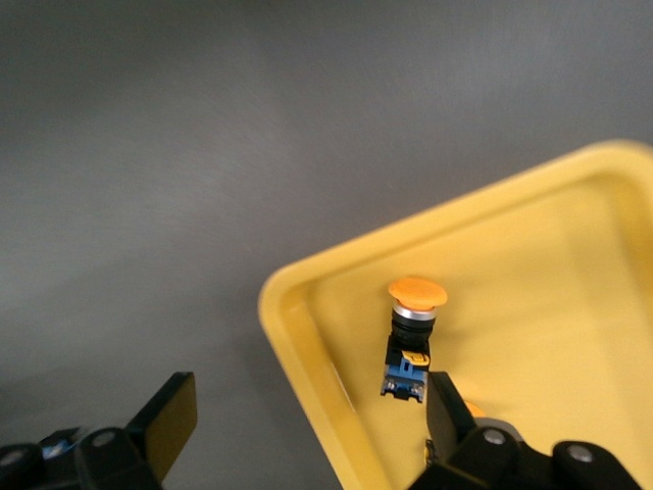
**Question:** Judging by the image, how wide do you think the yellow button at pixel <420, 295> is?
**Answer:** 0.037 m

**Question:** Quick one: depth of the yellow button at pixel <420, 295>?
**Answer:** 0.254 m

